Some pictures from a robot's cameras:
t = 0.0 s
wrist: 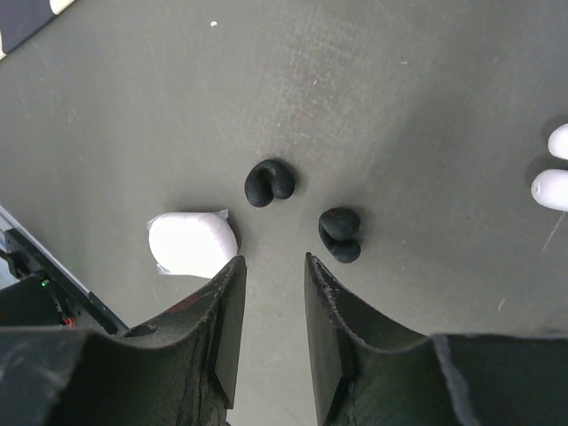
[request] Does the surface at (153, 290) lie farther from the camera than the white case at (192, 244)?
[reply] Yep
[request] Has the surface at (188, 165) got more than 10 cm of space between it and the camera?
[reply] Yep
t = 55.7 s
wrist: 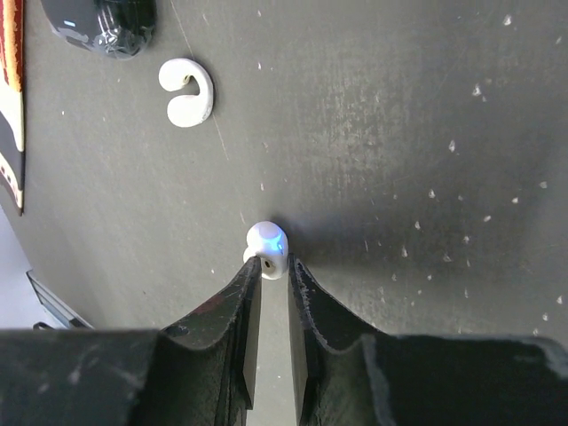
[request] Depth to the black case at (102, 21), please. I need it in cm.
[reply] 13.8 cm
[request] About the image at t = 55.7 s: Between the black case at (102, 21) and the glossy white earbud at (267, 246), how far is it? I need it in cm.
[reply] 11.2 cm
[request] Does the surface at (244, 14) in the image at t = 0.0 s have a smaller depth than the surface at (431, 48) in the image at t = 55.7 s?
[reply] Nope
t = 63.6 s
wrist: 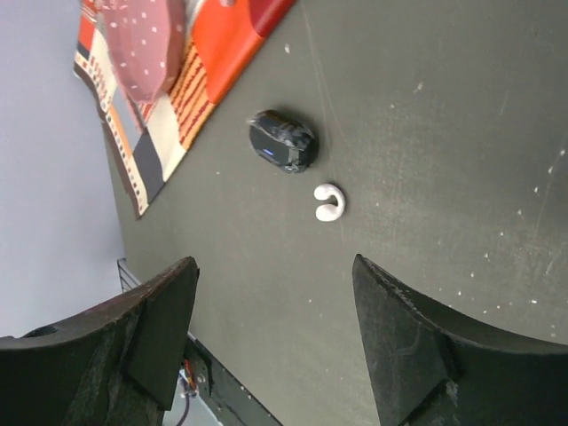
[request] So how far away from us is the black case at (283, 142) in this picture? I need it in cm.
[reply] 25.6 cm
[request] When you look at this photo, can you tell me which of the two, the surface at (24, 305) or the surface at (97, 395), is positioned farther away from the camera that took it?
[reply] The surface at (24, 305)
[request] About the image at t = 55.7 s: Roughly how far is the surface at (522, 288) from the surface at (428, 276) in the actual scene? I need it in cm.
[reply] 2.7 cm
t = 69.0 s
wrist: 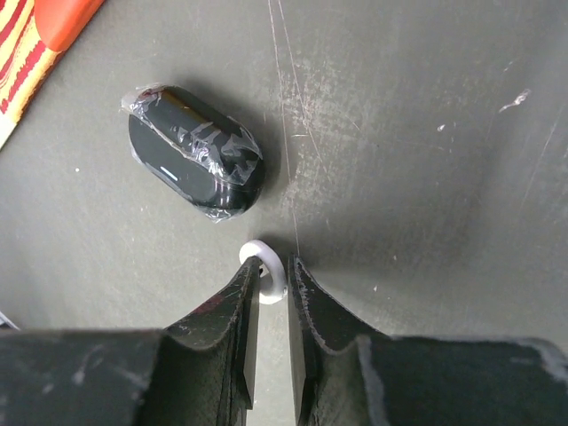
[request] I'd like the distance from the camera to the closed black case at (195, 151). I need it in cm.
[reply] 12.7 cm
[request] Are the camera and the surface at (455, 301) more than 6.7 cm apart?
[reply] Yep
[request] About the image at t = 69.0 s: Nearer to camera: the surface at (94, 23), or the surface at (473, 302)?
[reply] The surface at (473, 302)
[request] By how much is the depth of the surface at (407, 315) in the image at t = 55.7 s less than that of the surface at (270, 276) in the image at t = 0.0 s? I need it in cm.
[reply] 8.2 cm
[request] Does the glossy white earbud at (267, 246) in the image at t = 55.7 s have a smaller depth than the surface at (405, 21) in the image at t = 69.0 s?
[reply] Nope
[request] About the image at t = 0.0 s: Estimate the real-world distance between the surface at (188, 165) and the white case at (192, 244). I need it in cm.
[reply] 4.9 cm
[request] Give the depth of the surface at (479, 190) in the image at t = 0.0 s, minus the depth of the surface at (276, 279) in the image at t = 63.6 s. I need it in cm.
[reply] -21.5 cm
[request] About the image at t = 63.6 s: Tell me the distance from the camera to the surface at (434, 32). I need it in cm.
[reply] 18.4 cm
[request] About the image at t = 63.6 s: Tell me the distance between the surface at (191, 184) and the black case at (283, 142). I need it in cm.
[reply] 21.5 cm
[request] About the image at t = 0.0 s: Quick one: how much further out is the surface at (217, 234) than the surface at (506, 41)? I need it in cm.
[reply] 8.4 cm
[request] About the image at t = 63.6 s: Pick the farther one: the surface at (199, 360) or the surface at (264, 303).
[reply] The surface at (199, 360)
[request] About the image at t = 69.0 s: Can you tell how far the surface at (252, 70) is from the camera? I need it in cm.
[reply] 13.0 cm
